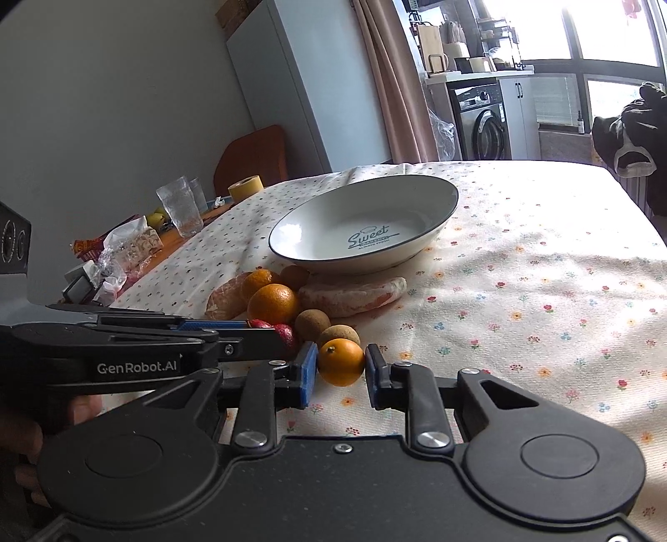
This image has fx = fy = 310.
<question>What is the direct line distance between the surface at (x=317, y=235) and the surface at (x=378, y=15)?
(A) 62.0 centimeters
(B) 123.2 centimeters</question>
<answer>B</answer>
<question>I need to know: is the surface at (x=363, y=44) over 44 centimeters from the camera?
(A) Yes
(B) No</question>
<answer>A</answer>
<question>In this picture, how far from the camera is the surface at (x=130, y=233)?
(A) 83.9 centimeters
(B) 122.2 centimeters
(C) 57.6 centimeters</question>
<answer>C</answer>
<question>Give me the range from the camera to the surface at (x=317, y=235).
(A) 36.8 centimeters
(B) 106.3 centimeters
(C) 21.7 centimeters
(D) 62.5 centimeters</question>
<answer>A</answer>
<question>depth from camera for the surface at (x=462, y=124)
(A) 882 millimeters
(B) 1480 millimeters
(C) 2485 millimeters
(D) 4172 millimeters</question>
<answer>B</answer>
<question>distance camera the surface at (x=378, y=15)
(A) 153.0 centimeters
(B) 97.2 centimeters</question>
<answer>B</answer>
